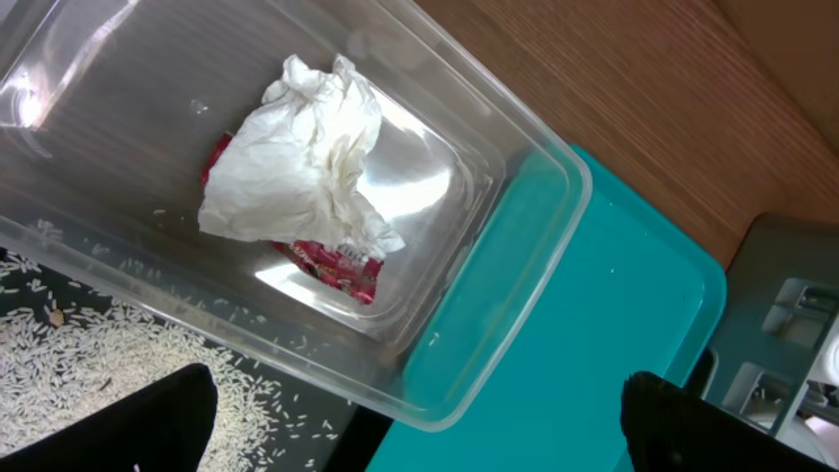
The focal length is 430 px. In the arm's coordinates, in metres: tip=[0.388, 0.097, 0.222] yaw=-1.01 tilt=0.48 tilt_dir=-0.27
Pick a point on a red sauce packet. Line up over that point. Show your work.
Red sauce packet: at (338, 268)
Spot straight below the gripper: (316, 252)
Offset right in the image ~ 0.014 m
Offset up in the image ~ -0.011 m
Image right, in the arm's axes = (cos(yaw), sin(yaw)) = (cos(-1.01), sin(-1.01)) = (0.532, -0.847)
Image up, in the arm's axes = (-sin(yaw), cos(yaw)) = (0.847, 0.532)
Move = offset right * image right + offset up * image up = 0.014 * (0.532, -0.847) + (-0.011) * (0.847, 0.532) = (-0.002, -0.018) m
Target = tip + move = (0.388, 0.097) + (-0.002, -0.018) = (0.386, 0.079) m
Length of the move = sqrt((-0.002)**2 + (-0.018)**2) = 0.018 m
Lined up before the move (within 0.02 m)? 0.018 < 0.02, so yes
